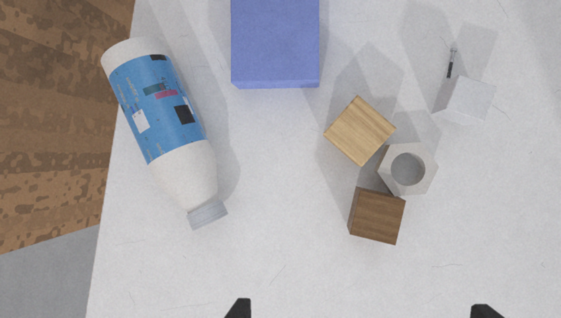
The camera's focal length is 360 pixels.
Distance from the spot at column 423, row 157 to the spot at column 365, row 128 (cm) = 5.1
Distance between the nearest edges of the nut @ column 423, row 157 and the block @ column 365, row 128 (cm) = 0.6
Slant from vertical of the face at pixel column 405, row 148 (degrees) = 90
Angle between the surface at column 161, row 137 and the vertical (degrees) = 84
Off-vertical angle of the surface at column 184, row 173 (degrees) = 64
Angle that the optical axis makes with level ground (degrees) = 83
